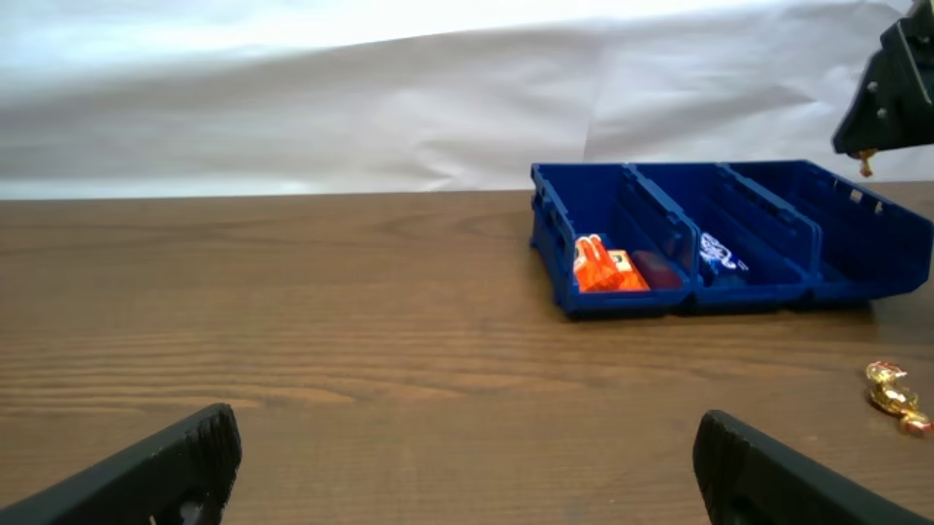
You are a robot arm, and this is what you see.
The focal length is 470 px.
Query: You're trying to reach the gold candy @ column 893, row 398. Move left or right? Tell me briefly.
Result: The gold candy @ column 893, row 398? right.
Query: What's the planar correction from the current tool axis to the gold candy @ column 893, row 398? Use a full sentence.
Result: It's 28 centimeters to the right and 14 centimeters down in the gripper's frame.
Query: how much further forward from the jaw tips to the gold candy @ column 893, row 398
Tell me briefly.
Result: 18 centimeters or so.
